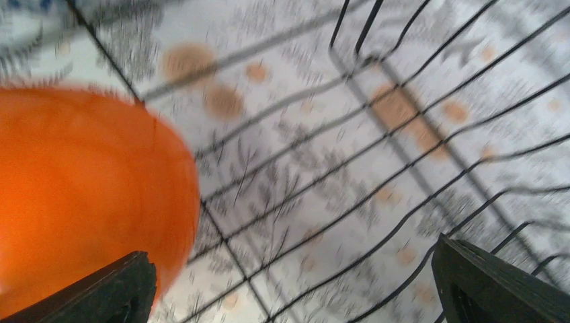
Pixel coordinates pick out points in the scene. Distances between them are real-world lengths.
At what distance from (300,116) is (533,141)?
0.212 metres

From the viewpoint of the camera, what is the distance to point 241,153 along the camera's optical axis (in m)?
0.212

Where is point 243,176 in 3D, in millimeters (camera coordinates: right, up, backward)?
(-30, -9, -207)

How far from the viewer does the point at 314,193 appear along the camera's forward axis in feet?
0.692

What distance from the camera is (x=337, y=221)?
0.680 feet

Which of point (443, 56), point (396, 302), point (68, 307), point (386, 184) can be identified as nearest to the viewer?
point (68, 307)

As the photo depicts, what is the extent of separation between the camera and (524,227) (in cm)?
22.8

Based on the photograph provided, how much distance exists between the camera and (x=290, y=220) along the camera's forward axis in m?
0.202

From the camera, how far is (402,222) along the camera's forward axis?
0.214 metres

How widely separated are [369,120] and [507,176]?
0.416ft

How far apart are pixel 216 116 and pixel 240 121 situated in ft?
0.060

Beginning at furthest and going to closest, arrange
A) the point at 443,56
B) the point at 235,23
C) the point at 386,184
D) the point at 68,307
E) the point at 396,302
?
the point at 443,56
the point at 235,23
the point at 386,184
the point at 396,302
the point at 68,307

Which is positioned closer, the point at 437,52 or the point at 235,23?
the point at 235,23

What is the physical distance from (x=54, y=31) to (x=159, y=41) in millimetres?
77

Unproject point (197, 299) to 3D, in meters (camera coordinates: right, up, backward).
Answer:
(-0.055, -0.084, -0.179)

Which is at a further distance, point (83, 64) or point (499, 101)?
point (499, 101)

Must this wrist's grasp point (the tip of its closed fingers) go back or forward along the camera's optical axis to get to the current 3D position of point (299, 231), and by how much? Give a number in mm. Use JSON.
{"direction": "forward", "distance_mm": 106}

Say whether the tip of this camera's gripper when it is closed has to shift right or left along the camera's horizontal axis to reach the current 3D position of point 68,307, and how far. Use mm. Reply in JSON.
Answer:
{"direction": "left", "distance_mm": 47}

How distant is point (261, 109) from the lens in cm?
22.5

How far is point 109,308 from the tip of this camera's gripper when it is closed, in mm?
52

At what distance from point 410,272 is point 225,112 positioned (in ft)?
0.587

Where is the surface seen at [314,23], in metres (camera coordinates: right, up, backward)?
(0.026, 0.126, -0.257)

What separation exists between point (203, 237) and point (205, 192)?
3.0 centimetres

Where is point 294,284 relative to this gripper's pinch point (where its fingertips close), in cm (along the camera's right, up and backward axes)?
(0.3, -4.6, -9.5)

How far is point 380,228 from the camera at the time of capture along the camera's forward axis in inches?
8.28

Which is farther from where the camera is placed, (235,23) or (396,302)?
(235,23)

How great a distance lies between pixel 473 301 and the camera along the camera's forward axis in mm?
79
